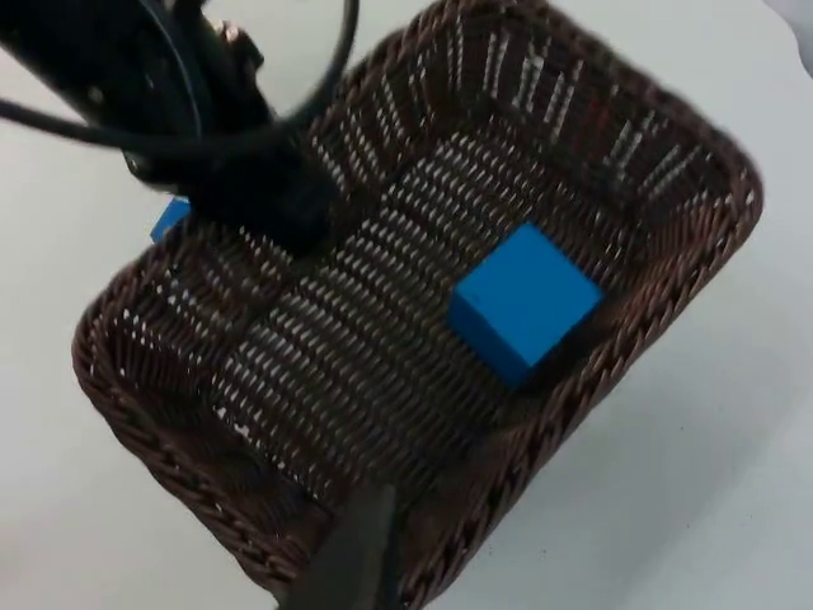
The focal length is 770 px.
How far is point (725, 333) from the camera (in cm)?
46.5
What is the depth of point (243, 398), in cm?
42.2
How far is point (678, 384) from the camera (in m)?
0.449
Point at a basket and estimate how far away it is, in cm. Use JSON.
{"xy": [272, 381], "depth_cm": 42.6}
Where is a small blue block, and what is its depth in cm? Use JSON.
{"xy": [526, 295], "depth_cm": 38.2}
